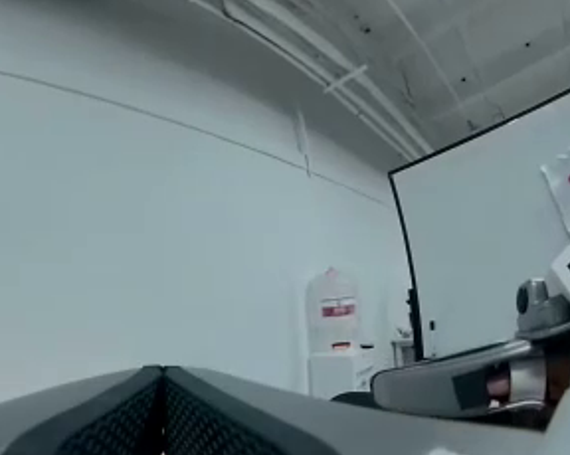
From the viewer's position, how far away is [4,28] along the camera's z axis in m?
0.766

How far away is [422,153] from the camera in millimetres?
3677

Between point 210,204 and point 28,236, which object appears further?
point 210,204

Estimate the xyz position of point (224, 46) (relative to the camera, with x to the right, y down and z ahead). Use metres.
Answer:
(-0.348, -1.318, 1.979)

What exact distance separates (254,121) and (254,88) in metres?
0.336

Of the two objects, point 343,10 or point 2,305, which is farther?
point 343,10

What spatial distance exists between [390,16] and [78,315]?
139.91 inches

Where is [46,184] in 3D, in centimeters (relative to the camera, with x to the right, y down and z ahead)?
(-82.2, -16.1, 81.6)

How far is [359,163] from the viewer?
124.06 inches

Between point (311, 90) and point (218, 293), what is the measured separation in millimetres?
2265

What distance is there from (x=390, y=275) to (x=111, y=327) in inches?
104.47

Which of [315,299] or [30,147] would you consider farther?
[315,299]

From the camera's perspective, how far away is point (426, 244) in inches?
53.67

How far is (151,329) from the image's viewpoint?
1.025 metres

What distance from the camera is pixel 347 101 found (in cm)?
246.1

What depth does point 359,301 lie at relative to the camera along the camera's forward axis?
1829 millimetres

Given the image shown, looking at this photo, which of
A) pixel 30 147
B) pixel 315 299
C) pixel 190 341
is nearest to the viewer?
pixel 30 147

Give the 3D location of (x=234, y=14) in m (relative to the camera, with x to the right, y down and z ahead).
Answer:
(-0.188, -1.170, 1.461)

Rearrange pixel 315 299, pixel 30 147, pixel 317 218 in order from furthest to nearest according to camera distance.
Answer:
1. pixel 317 218
2. pixel 315 299
3. pixel 30 147

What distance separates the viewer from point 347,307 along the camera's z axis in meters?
1.741

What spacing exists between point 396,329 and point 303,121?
2.020 m

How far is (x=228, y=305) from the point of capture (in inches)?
53.72

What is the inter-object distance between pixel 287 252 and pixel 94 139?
1231mm
